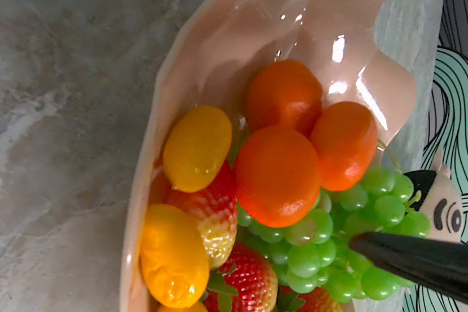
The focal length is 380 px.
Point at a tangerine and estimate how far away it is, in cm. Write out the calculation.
Position in the image: (276, 173)
Edge pixels: (270, 126), (284, 226)
Apparent size = √((284 − 270)² + (226 − 126)²) = 101 px
Actual size ≈ 4.4 cm
Distance = focal length × actual size ÷ apparent size = 380 × 4.4 ÷ 101 = 16.6 cm
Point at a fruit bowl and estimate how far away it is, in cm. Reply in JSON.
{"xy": [292, 3], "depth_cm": 17.7}
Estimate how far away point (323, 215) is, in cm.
21.1
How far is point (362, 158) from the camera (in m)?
0.19
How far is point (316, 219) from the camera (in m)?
0.21
